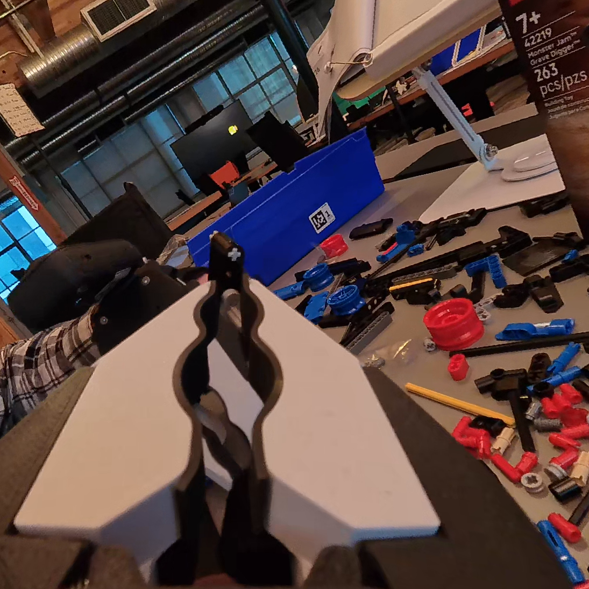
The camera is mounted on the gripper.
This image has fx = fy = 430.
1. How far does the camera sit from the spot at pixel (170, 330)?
10.1 centimetres
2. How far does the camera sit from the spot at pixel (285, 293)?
54.0 centimetres
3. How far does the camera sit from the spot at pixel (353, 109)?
301.3 centimetres
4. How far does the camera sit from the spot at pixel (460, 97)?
253.5 centimetres
